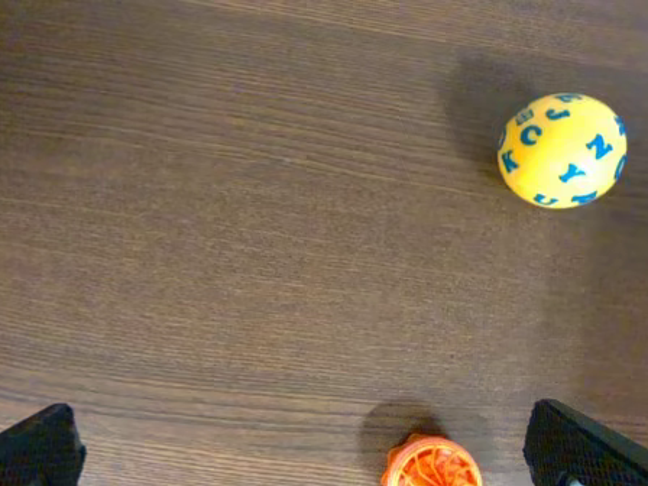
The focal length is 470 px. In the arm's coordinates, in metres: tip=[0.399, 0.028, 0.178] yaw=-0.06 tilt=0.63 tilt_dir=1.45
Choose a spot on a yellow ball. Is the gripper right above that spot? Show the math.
Yellow ball: at (561, 146)
Spot straight below the gripper: (291, 372)
Gap right in the picture ≈ 0.139 m
Gap up in the picture ≈ 0.121 m
Picture right, in the arm's axes = (cos(yaw), sin(yaw)) = (cos(-0.06), sin(-0.06)) = (0.998, -0.060)
Picture up, in the arm's axes = (-sin(yaw), cos(yaw)) = (0.060, 0.998)
Move = gap right · picture right + gap up · picture up = 0.139 · (0.998, -0.060) + 0.121 · (0.060, 0.998) = (0.146, 0.112) m
New position = tip + move = (0.399, 0.028) + (0.146, 0.112) = (0.545, 0.140) m
Distance to move = √(0.146² + 0.112²) = 0.184 m
Lined up (within 0.02 m)? 0.184 ≥ 0.02, so no
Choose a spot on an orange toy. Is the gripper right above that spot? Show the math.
Orange toy: at (433, 483)
Spot straight below the gripper: (291, 372)
Gap right in the picture ≈ 0.075 m
Gap up in the picture ≈ -0.056 m
Picture right, in the arm's axes = (cos(yaw), sin(yaw)) = (cos(-0.06), sin(-0.06)) = (0.998, -0.060)
Picture up, in the arm's axes = (-sin(yaw), cos(yaw)) = (0.060, 0.998)
Move = gap right · picture right + gap up · picture up = 0.075 · (0.998, -0.060) + (-0.056) · (0.060, 0.998) = (0.071, -0.060) m
New position = tip + move = (0.399, 0.028) + (0.071, -0.060) = (0.470, -0.032) m
Distance to move = √(0.071² + (-0.060)²) = 0.093 m
Lined up (within 0.02 m)? 0.093 ≥ 0.02, so no
